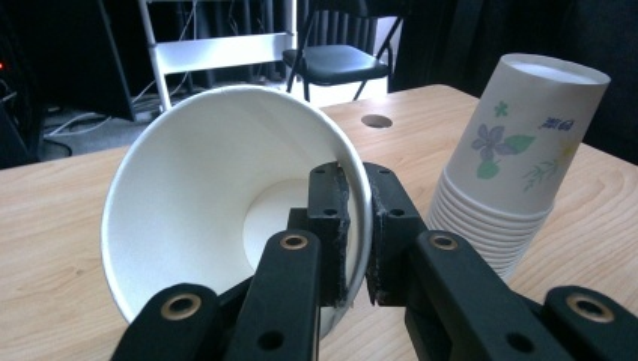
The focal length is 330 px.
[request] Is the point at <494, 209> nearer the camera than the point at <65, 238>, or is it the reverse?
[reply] Should be the point at <494, 209>.
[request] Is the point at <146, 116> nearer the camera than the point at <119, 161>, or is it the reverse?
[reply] Should be the point at <119, 161>.
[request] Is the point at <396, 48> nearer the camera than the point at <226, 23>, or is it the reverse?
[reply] Should be the point at <396, 48>.
